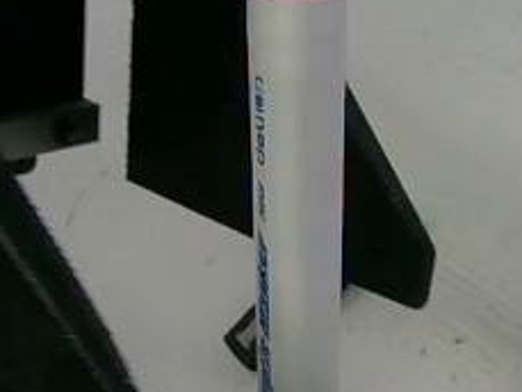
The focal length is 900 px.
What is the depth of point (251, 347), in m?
0.409
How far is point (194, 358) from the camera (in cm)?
43.0
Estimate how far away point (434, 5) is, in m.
0.453
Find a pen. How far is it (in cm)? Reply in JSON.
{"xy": [295, 208], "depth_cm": 12.1}
